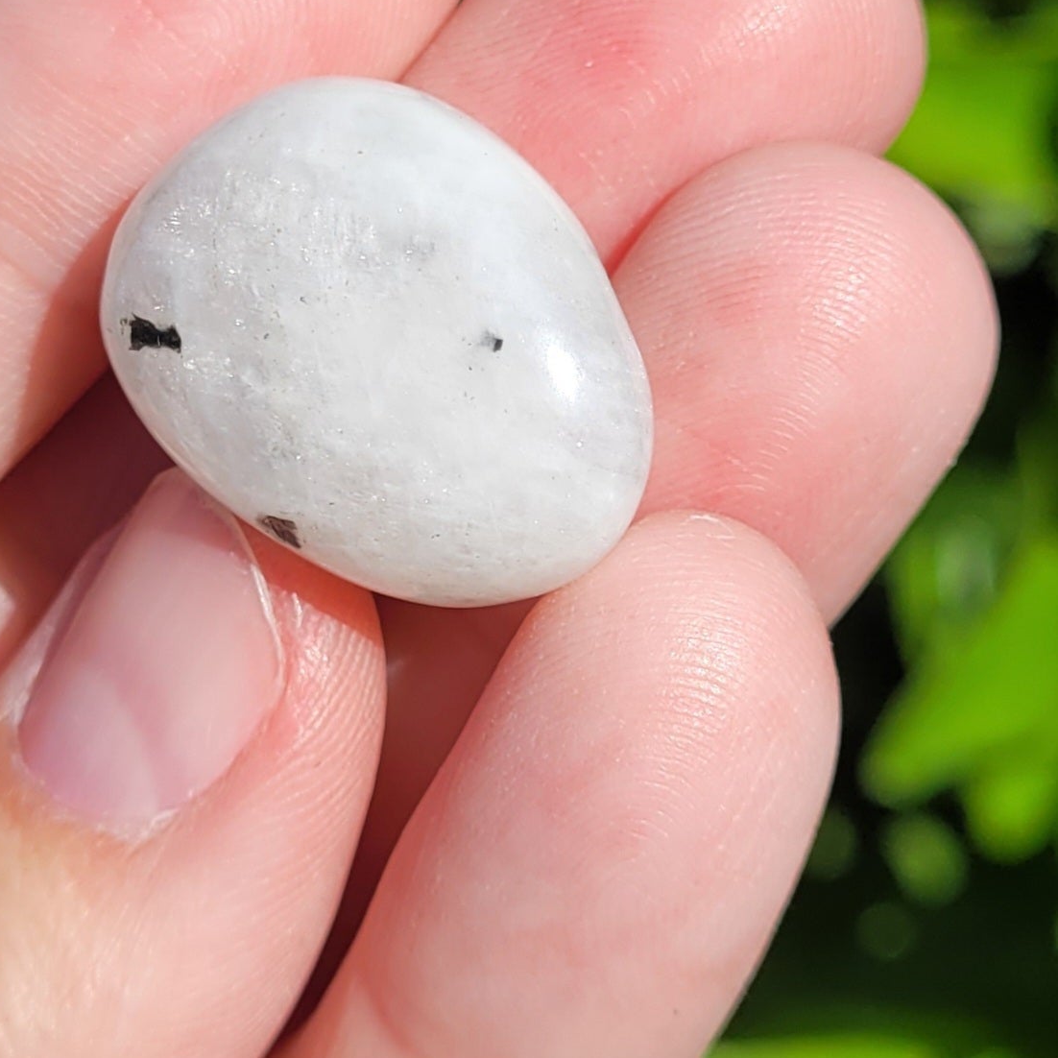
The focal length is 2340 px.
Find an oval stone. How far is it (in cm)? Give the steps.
Pixel: (384, 344)
Endpoints: (168, 168), (613, 540)
Apparent size = sqrt((613 - 168)**2 + (540 - 168)**2) = 580 px
Real size ~ 2.4 cm
Distance from the camera = focal length * real size / apparent size = 2340 * 2.4 / 580 = 9.7 cm
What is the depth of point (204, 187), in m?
0.10
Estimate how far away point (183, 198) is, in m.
0.10
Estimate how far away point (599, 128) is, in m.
0.11
